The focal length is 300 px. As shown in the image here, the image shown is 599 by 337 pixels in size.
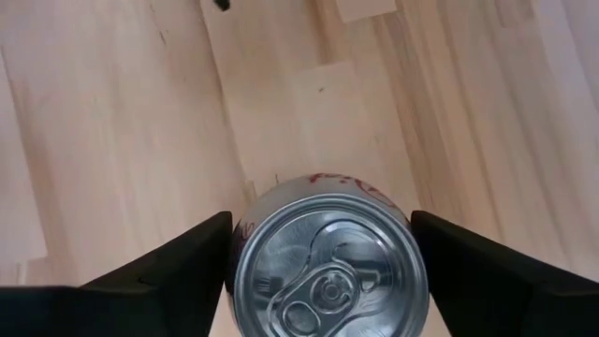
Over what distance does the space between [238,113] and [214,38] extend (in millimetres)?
55

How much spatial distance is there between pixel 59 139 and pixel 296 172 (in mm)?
160

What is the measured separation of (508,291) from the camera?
6.4 centimetres

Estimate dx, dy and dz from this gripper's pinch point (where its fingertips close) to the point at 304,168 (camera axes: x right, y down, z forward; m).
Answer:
(-0.006, -0.020, 0.096)

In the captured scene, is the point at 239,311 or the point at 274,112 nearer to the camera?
the point at 239,311

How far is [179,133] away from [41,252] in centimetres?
11.8

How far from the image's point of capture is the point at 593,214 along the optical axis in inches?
8.32

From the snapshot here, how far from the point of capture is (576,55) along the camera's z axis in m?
0.217

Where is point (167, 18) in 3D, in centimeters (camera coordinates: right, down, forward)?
(-9.0, -10.4, 20.8)

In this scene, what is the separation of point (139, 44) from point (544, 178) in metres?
0.296

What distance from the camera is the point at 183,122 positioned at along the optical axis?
204 millimetres

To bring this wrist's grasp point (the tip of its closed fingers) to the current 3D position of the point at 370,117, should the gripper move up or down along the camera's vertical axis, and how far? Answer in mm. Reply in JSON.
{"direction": "up", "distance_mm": 55}

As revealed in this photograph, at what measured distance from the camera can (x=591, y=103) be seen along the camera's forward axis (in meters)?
0.215

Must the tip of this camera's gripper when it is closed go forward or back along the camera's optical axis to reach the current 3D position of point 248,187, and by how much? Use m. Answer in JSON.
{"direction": "forward", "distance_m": 0.095}

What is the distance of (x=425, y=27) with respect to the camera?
0.214 m

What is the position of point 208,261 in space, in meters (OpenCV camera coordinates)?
(-0.024, 0.025, 0.082)

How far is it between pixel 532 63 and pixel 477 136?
0.067 meters

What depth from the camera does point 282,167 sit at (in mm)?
205

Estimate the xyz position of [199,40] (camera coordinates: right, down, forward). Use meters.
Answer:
(-0.067, -0.089, 0.208)

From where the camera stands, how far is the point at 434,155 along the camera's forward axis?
209mm

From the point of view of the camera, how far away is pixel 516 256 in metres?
0.069

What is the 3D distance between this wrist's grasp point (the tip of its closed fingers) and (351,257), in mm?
23

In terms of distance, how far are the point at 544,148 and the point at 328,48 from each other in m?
0.168

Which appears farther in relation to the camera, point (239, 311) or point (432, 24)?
point (432, 24)
